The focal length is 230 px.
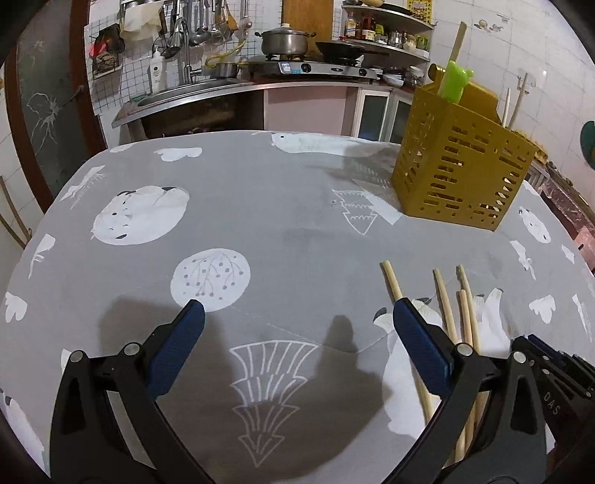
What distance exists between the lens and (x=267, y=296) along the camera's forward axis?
0.501ft

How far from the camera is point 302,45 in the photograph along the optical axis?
0.890 metres

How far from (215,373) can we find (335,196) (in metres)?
0.194

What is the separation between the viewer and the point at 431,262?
183 mm

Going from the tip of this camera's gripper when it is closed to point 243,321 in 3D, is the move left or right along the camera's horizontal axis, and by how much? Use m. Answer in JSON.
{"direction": "left", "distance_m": 0.035}

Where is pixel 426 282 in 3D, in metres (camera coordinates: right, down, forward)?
(0.107, 0.037, 0.167)

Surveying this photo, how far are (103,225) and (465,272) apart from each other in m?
0.371

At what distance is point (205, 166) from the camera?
26.3 cm

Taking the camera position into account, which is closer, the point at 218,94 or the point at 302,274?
the point at 302,274

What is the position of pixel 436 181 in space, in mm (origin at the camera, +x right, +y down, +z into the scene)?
(138, -55, 195)

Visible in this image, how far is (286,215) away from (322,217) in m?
0.033

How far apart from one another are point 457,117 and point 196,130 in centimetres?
95.6

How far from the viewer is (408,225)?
0.703ft

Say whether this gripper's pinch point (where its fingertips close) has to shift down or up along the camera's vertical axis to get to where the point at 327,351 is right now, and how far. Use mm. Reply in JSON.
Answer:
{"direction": "down", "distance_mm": 35}

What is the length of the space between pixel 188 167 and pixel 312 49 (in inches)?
60.20

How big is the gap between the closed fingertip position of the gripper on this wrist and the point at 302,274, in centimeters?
3.7

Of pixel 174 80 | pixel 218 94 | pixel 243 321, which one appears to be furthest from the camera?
pixel 174 80

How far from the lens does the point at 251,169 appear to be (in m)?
0.260

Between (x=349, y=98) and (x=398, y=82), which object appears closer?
(x=349, y=98)

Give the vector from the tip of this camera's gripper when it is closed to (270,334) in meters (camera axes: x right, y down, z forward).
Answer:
(-0.017, 0.026, 0.003)

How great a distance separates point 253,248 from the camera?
0.592 ft

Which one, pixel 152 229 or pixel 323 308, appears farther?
pixel 152 229

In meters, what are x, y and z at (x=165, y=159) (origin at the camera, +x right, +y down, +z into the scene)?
(-0.187, -0.110, 0.275)

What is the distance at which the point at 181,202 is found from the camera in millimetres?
214

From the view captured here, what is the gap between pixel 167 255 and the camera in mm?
168

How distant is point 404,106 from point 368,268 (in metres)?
1.482

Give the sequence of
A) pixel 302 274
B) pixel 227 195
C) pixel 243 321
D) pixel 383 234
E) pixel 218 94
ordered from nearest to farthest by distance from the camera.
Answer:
pixel 243 321
pixel 302 274
pixel 383 234
pixel 227 195
pixel 218 94
